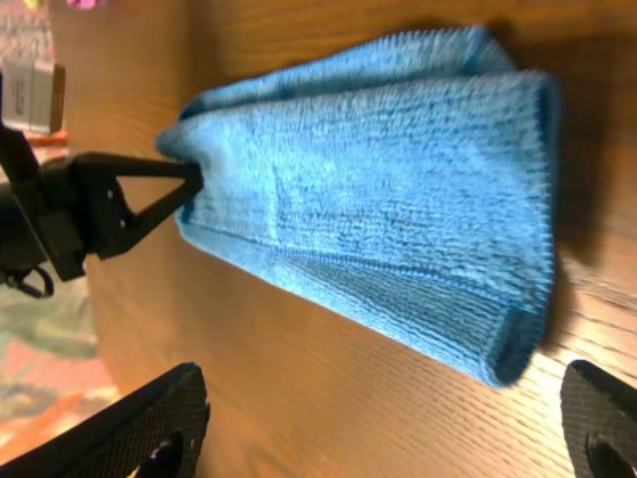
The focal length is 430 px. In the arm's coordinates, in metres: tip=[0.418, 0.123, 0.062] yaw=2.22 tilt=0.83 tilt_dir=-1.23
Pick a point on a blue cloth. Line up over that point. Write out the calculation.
Blue cloth: at (372, 153)
Going straight down, the gripper lands at: (513, 322)
Offset right in the image ≈ -0.062 m
Offset up in the image ≈ 0.051 m
Image right, in the arm's axes = (cos(yaw), sin(yaw)) = (cos(2.22), sin(2.22)) = (-0.605, 0.797)
Image up, in the arm's axes = (-sin(yaw), cos(yaw)) = (-0.797, -0.605)
Move = offset right · image right + offset up · image up = -0.062 · (-0.605, 0.797) + 0.051 · (-0.797, -0.605) = (-0.003, -0.080) m
Target = tip + move = (0.418, 0.123) + (-0.003, -0.080) = (0.415, 0.043) m
Length of the move = √((-0.003)² + (-0.080)²) = 0.080 m
Lined up before moving (within 0.02 m)? 0.080 ≥ 0.02, so no
